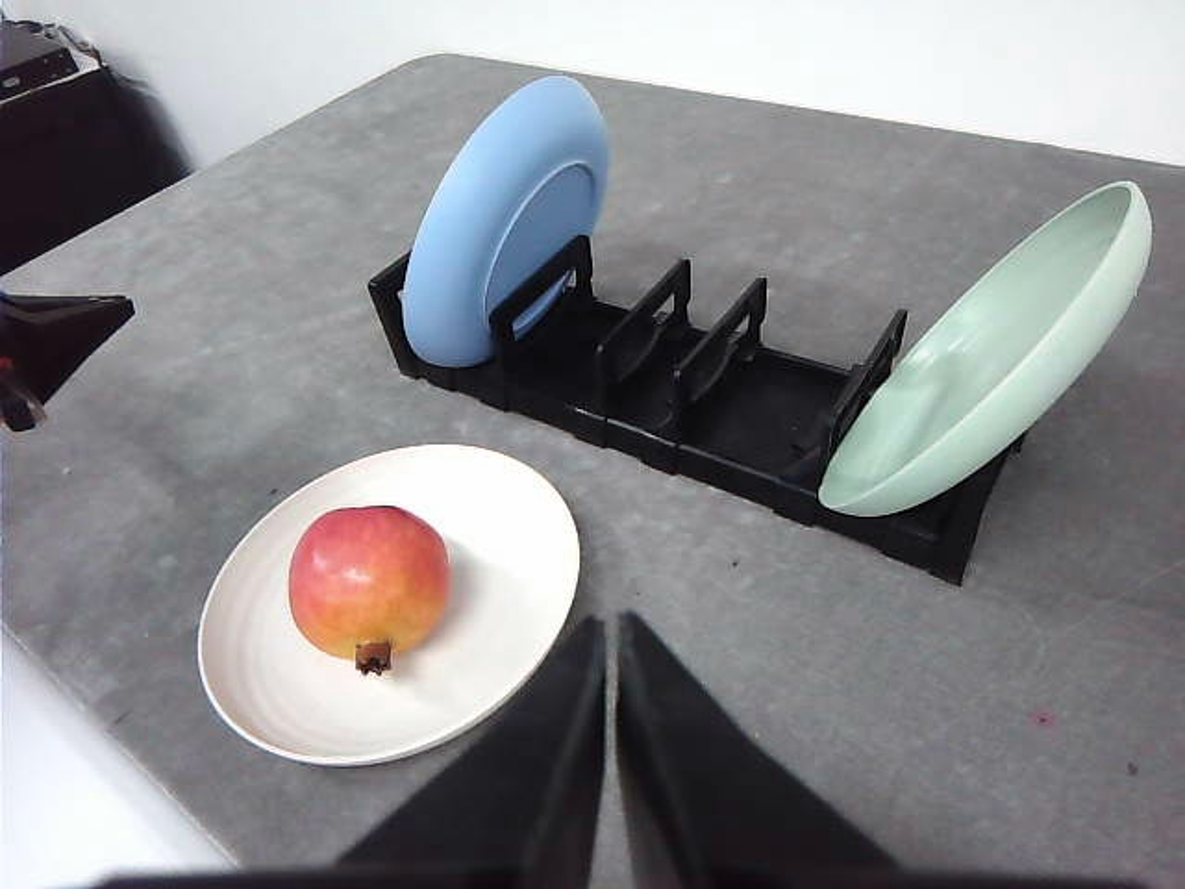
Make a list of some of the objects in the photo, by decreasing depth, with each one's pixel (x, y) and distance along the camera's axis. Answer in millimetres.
- black dish rack: [721, 408]; 533 mm
- white plate: [511, 538]; 478 mm
- blue plate: [532, 178]; 476 mm
- light green plate: [995, 362]; 443 mm

